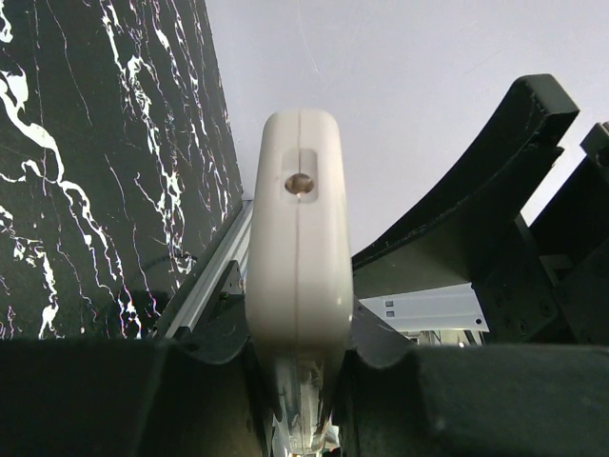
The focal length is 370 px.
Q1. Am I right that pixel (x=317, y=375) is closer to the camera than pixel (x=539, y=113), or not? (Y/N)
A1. Y

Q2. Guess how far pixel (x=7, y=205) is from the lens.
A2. roughly 19.3 centimetres

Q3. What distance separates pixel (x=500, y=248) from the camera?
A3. roughly 15.0 centimetres

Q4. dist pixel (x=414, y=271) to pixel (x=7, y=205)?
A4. roughly 20.9 centimetres

